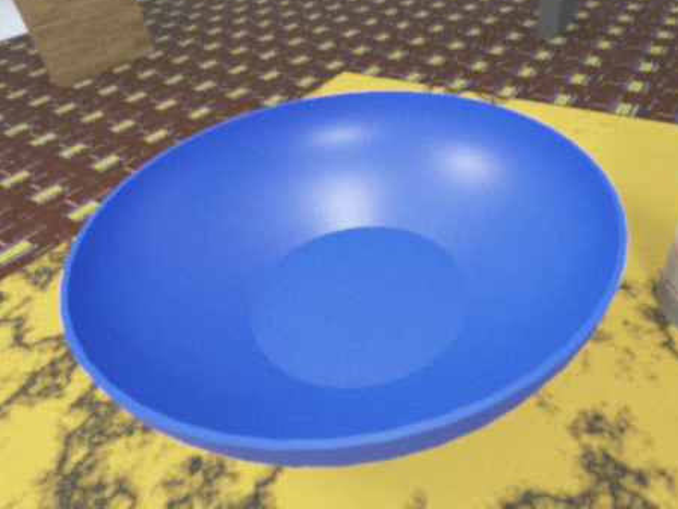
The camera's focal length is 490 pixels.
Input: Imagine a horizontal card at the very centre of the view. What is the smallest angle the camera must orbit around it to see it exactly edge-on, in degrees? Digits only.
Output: 40
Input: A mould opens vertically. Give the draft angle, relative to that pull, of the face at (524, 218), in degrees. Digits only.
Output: 50
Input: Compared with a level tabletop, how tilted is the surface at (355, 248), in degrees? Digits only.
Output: 0
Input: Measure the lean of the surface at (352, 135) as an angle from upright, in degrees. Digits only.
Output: 34
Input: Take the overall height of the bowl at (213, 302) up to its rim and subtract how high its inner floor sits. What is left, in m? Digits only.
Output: 0.065
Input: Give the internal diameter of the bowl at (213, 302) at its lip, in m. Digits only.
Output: 0.238
